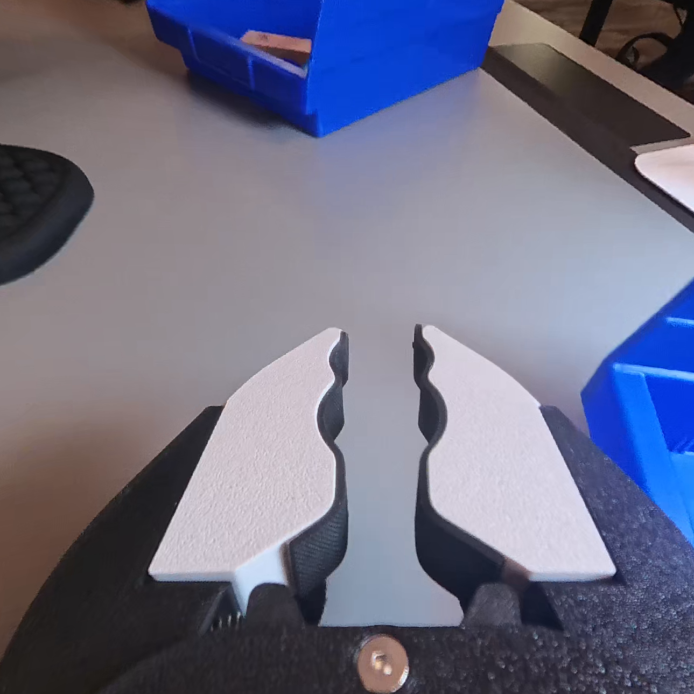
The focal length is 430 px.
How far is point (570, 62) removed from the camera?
52.7 centimetres

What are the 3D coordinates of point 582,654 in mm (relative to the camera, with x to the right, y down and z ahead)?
(28, 36, 47)

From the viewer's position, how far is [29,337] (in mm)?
239

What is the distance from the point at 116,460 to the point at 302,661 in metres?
0.176

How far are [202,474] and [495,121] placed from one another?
1.474 feet

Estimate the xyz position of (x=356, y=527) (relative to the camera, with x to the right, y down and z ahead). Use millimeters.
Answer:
(5, 76, 178)

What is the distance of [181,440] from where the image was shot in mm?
89

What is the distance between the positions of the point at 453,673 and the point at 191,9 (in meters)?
0.547

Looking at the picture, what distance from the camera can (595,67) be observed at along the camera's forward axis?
522mm

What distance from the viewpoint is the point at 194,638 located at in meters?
0.056

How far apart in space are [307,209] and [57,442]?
209 millimetres

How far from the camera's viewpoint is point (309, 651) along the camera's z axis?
0.164 ft

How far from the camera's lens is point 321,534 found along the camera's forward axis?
6.9cm

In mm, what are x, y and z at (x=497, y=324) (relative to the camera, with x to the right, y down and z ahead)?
(91, -13, 252)

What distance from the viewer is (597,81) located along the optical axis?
49.5 centimetres

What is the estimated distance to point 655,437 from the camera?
0.489 feet

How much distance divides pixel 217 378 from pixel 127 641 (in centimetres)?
17.4
